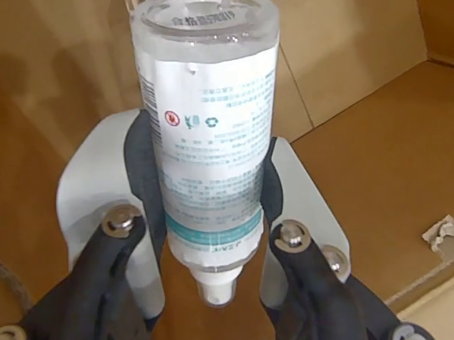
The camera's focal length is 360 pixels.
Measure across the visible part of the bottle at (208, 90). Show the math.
True span: about 3.8 cm
Endpoints: (144, 101), (275, 80)
Apparent span = sqrt((275 - 144)^2 + (101 - 80)^2) = 133 px
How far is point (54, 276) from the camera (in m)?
0.175
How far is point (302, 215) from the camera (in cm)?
9.9
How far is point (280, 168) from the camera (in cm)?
11.5
